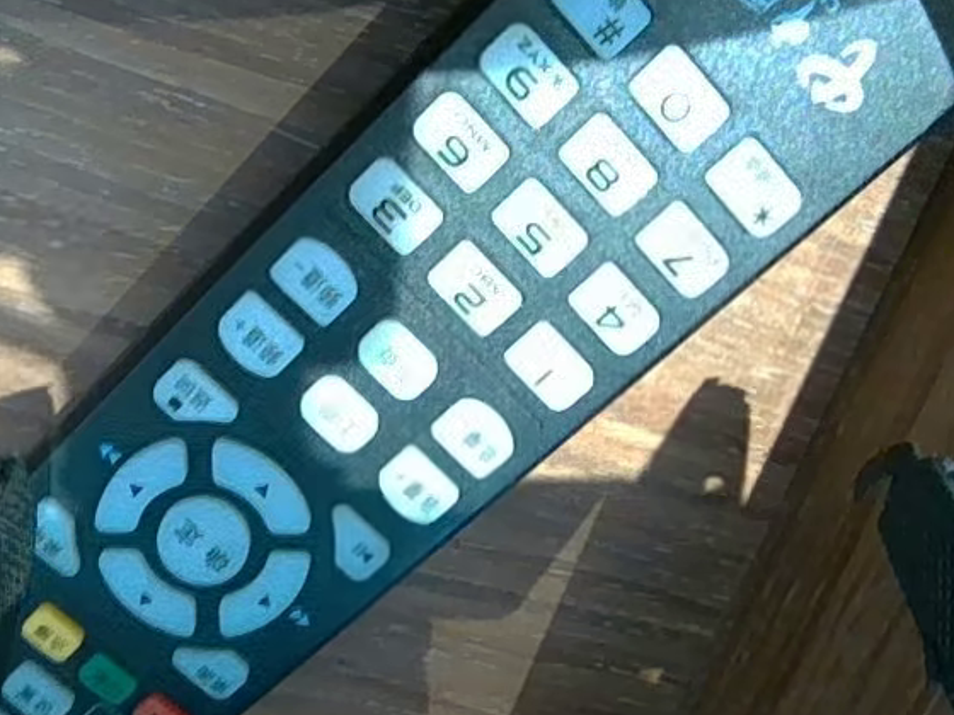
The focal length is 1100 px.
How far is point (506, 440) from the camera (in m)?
0.140
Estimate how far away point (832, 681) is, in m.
0.143
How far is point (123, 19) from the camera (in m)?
0.140
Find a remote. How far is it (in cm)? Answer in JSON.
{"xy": [656, 109], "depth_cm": 12.3}
